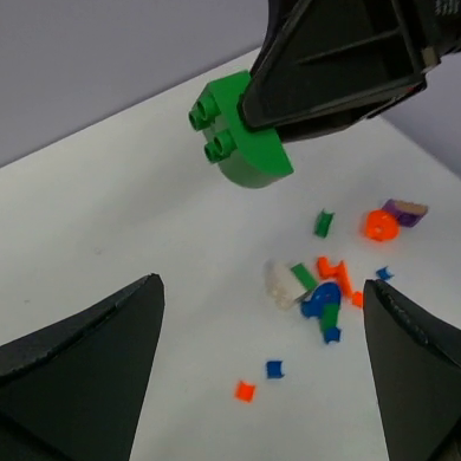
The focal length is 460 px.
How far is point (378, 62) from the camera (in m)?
0.206
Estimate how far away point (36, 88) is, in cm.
46.8
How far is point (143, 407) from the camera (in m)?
0.411
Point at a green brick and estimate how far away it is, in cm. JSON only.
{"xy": [240, 140], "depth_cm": 18.8}
